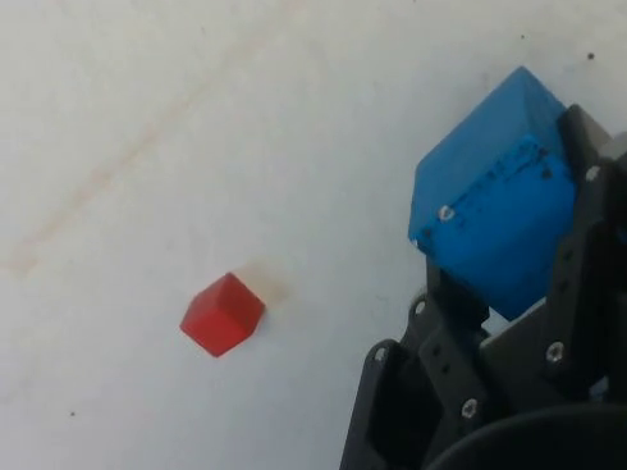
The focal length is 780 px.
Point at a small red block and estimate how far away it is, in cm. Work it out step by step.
Location: (223, 316)
Endpoints: (198, 343), (248, 289)
Span in pixels = sqrt((248 - 198)**2 + (343 - 289)**2) = 74 px
Real span ~ 4.0 cm
Distance = focal length * real span / span in pixels = 780 * 4.0 / 74 = 42.2 cm
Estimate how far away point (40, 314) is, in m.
0.469
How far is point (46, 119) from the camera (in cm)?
39.1
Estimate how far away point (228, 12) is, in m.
0.350
